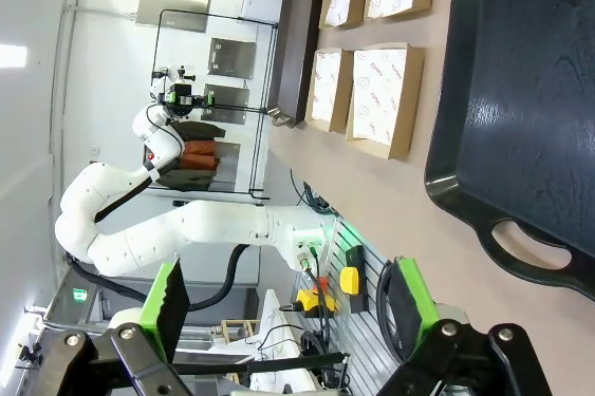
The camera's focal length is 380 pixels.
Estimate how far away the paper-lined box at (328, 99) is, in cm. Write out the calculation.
Actual size ≈ 14.6 cm
Edges: (324, 130), (336, 48)
Size in pixels = sqrt((336 - 324)^2 + (130 - 48)^2) = 83 px
Distance from the camera = focal length * actual size / size in pixels = 380 * 14.6 / 83 = 66.8 cm
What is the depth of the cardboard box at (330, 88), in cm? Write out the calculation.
Actual size ≈ 14.6 cm
Edges: (324, 130), (336, 48)
Size in pixels = sqrt((336 - 324)^2 + (130 - 48)^2) = 83 px
Distance from the camera = focal length * actual size / size in pixels = 380 * 14.6 / 83 = 66.8 cm
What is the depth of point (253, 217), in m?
1.011
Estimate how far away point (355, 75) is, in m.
0.551
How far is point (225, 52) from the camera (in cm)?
431.2
